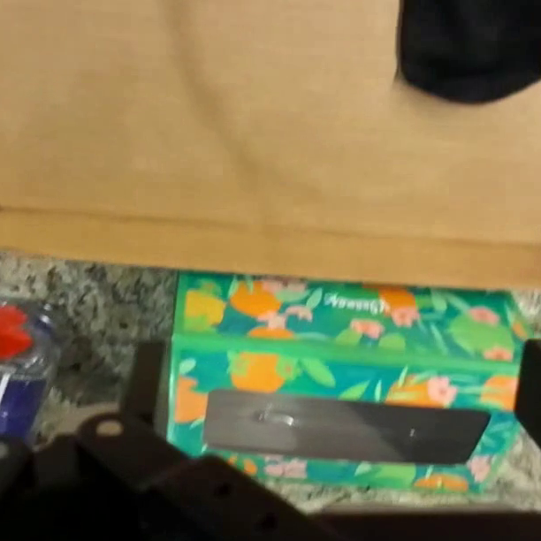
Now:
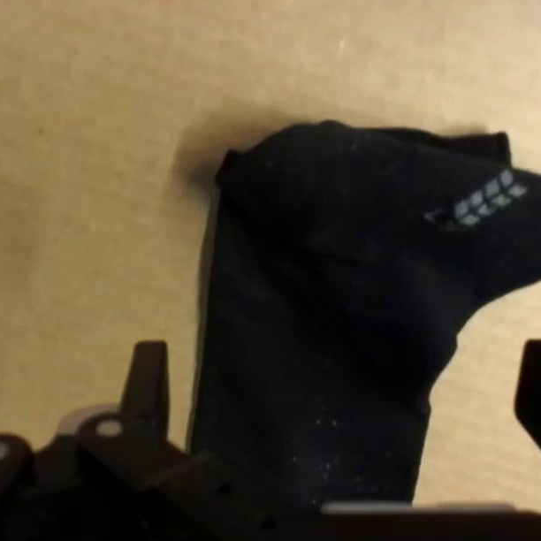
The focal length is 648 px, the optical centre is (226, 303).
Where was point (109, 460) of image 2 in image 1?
on the gripper
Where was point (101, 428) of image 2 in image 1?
on the gripper
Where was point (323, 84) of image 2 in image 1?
out of view
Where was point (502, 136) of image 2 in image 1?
out of view
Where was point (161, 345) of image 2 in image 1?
on the gripper
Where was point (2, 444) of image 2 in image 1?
on the gripper
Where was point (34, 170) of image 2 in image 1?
out of view
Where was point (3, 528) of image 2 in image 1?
on the gripper
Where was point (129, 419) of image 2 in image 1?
on the gripper
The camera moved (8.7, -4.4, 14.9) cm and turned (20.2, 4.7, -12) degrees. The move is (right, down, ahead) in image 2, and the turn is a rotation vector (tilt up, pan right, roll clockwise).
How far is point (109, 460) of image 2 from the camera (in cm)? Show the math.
Same point in image 1: it moves with the camera, so can't triangulate
Estimated depth ≈ 10.6 cm
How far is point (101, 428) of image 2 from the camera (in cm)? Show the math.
Same point in image 1: it moves with the camera, so can't triangulate
Estimated depth ≈ 11.4 cm
